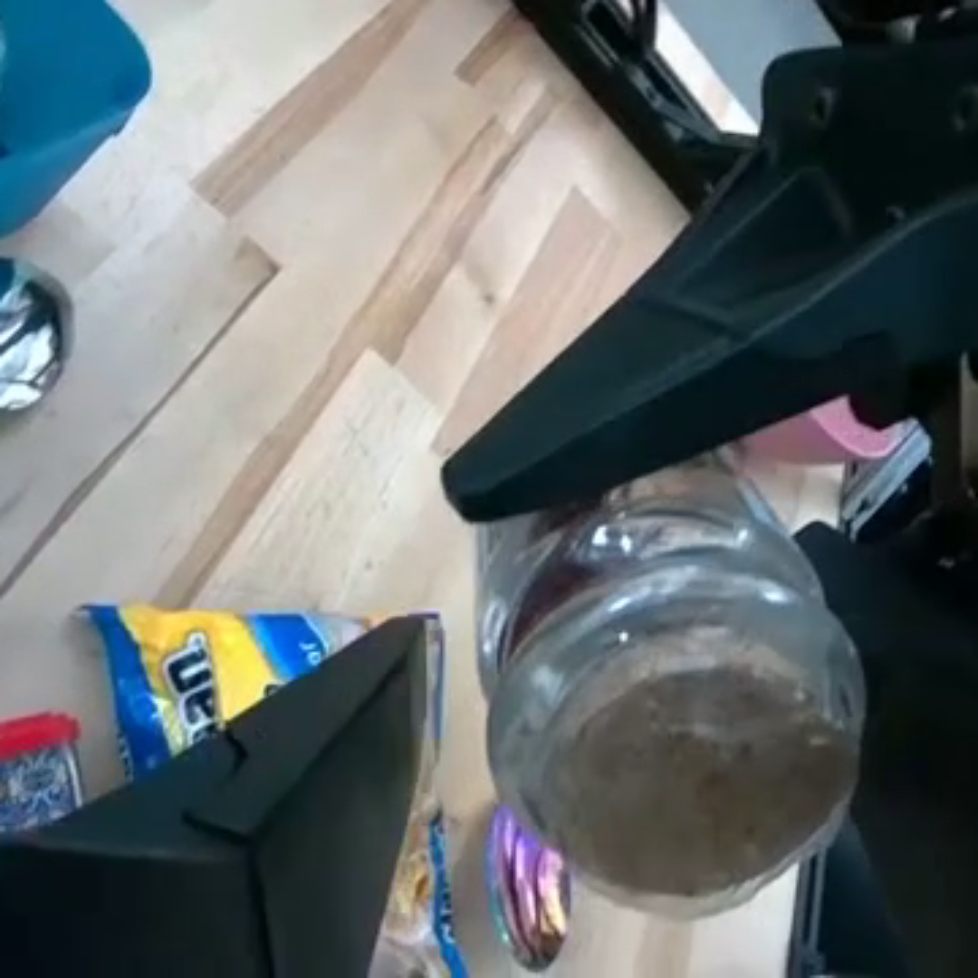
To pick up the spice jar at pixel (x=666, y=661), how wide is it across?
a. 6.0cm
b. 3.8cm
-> b
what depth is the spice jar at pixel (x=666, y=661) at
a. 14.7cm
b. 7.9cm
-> b
